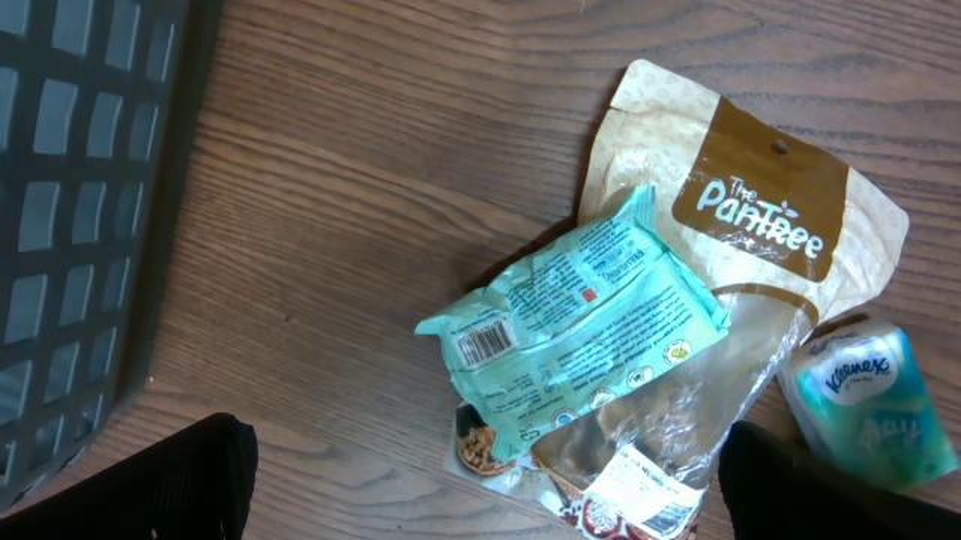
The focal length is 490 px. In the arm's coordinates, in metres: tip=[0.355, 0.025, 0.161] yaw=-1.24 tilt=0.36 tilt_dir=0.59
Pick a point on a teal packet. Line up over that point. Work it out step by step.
Teal packet: pixel (598, 312)
Spot straight below the gripper: (507, 312)
Gap right in the image: about 0.040 m
Gap up in the image: about 0.003 m
Image right, in the arm's axes = (cos(yaw), sin(yaw)) = (cos(-1.24), sin(-1.24)) = (0.325, -0.946)
Image up, in the arm's axes = (-sin(yaw), cos(yaw)) = (0.946, 0.325)
Move = gap right * image right + gap up * image up = 0.040 * (0.325, -0.946) + 0.003 * (0.946, 0.325) = (0.016, -0.037) m
New position = tip + move = (0.355, 0.025) + (0.016, -0.037) = (0.371, -0.012) m
Length of the move = sqrt(0.016^2 + (-0.037)^2) = 0.040 m
Lined up already (within 0.02 m)? 0.040 >= 0.02, so no
